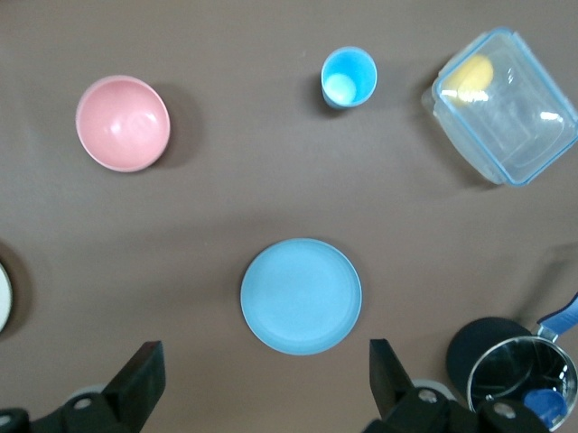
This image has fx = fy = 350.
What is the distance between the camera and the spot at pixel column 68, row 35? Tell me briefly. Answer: Somewhere near 540 mm.
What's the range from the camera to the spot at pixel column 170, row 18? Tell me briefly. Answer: 537 mm from the camera.
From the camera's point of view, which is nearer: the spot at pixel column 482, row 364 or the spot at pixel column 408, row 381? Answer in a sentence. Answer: I'd say the spot at pixel column 408, row 381.
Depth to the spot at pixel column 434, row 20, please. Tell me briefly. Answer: Maybe 540 mm.
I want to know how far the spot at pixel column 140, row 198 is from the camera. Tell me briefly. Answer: Around 574 mm.
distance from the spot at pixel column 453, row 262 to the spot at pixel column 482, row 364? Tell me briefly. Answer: Looks like 174 mm.
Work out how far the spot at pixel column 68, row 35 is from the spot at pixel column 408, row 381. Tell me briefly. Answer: Best guess: 667 mm.
